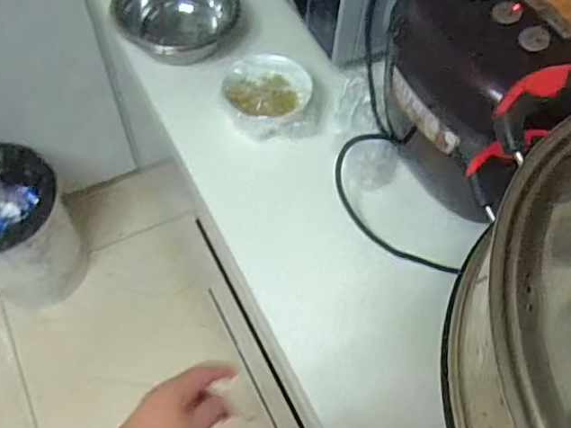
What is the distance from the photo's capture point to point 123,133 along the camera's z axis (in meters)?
1.547

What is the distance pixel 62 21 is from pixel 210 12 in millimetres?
639

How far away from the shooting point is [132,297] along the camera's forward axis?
1.549 meters

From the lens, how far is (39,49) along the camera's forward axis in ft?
4.168

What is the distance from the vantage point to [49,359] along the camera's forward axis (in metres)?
1.489

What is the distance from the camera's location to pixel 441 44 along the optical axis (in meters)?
0.548

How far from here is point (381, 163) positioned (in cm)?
66.6

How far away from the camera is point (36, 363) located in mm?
1479

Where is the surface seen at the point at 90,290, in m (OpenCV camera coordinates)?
(-0.536, 0.211, 1.532)

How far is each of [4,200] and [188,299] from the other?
533 mm

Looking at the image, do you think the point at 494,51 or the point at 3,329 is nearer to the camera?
the point at 494,51

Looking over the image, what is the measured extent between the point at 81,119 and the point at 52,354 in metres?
0.632

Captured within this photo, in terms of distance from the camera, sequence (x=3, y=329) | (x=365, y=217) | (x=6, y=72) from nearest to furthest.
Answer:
1. (x=365, y=217)
2. (x=6, y=72)
3. (x=3, y=329)

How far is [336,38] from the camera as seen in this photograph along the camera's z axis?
695 mm

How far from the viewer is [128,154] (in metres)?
1.583

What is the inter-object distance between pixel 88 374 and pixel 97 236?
37.5 centimetres

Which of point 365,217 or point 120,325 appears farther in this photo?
point 120,325

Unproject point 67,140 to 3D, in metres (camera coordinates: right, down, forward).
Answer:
(-0.573, -0.193, 1.469)

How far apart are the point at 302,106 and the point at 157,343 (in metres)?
1.051

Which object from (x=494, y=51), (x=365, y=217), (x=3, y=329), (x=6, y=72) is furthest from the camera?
(x=3, y=329)

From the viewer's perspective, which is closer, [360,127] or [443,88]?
[443,88]

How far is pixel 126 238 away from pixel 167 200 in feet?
0.513

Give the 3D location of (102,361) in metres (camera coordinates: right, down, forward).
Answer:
(-0.497, 0.401, 1.518)
